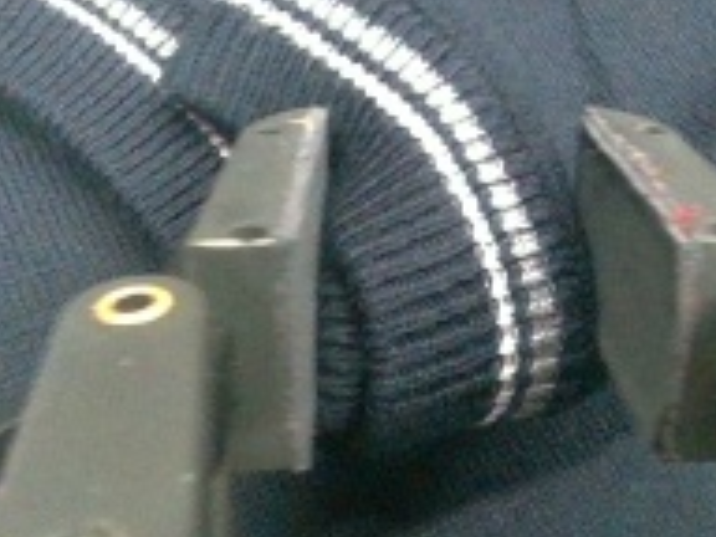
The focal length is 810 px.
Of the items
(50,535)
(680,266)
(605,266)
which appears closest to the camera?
(50,535)

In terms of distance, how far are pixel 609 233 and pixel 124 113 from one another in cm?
6.7

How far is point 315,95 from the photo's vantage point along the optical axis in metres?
0.108

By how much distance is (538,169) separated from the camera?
0.105 meters

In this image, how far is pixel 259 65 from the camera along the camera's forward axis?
10.9cm

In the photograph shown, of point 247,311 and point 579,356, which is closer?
point 247,311

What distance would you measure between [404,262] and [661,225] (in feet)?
0.105

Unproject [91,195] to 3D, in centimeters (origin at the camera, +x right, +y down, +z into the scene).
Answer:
(-3.8, -1.1, 12.0)

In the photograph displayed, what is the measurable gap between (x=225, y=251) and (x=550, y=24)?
0.081 m

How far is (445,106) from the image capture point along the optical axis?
0.105 meters

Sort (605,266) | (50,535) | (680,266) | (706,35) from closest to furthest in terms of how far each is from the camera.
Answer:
(50,535), (680,266), (605,266), (706,35)

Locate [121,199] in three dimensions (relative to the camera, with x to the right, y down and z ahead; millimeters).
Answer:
(-34, -10, 118)

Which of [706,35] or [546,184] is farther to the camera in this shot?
[706,35]

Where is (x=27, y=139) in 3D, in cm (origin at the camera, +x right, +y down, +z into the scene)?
(-4.9, -1.9, 12.2)

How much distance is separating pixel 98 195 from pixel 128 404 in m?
0.065

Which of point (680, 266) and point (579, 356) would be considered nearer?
point (680, 266)

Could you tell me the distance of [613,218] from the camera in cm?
9.5

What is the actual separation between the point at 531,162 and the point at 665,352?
3.4cm

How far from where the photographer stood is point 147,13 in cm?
11.7

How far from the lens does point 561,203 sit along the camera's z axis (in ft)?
0.346

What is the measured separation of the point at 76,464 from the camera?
5.7cm

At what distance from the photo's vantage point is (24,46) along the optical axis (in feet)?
0.383
